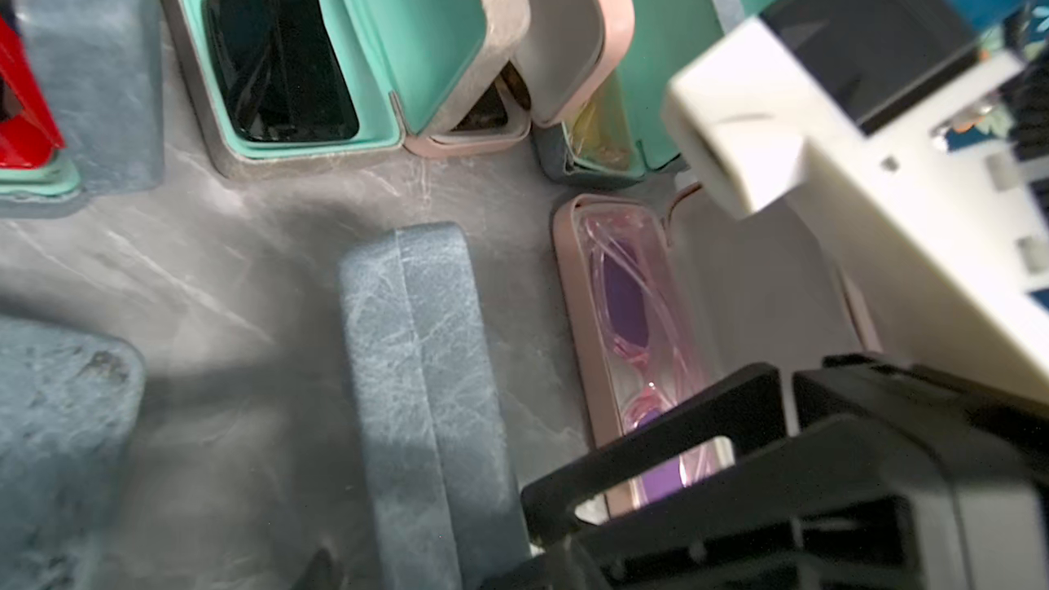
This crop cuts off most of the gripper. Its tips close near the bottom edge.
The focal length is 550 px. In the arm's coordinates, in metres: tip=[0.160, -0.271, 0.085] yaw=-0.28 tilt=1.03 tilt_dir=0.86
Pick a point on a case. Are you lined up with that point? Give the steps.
Case: at (85, 46)
Where the gripper would land, going straight down: (401, 561)
Gap right in the image ≈ -0.074 m
Gap up in the image ≈ 0.072 m
Image right, in the arm's axes = (cos(yaw), sin(yaw)) = (cos(-0.28), sin(-0.28)) = (0.961, -0.276)
Image up, in the arm's axes = (-sin(yaw), cos(yaw)) = (0.276, 0.961)
Move = gap right × image right + gap up × image up = -0.074 × (0.961, -0.276) + 0.072 × (0.276, 0.961) = (-0.051, 0.090) m
New position = tip + move = (0.160, -0.271) + (-0.051, 0.090) = (0.109, -0.181) m
Length of the move = √((-0.051)² + 0.090²) = 0.103 m
Lined up (within 0.02 m)? 0.103 ≥ 0.02, so no
